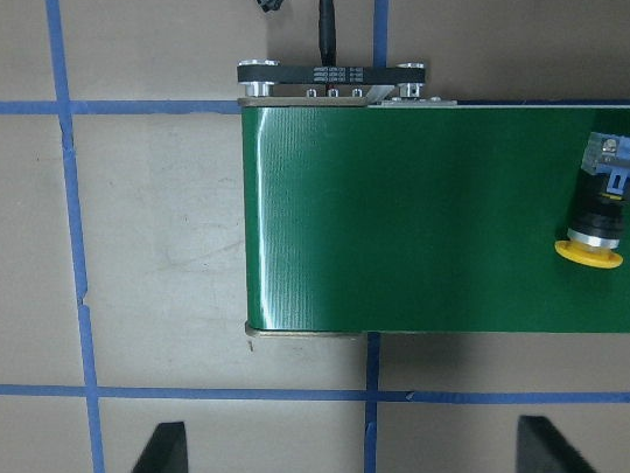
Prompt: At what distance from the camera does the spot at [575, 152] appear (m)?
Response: 0.344 meters.

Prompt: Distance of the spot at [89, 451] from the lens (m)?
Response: 0.476 meters.

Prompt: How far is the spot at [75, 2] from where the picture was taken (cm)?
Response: 39.0 centimeters.

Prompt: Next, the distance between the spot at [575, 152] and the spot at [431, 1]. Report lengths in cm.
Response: 14.7 centimeters.

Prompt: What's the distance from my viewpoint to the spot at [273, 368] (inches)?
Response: 17.9 inches.

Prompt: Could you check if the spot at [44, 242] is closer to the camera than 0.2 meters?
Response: No.

